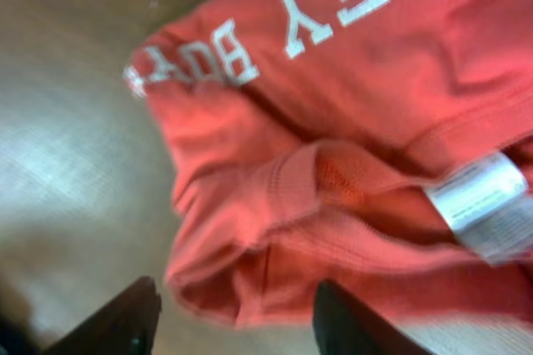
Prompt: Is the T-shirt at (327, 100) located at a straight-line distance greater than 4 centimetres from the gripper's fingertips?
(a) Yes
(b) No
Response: a

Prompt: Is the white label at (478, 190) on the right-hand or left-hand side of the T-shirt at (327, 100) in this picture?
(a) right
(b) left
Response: a

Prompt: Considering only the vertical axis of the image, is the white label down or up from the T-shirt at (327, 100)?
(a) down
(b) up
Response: a

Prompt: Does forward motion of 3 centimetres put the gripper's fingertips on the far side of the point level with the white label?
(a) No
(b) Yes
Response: a

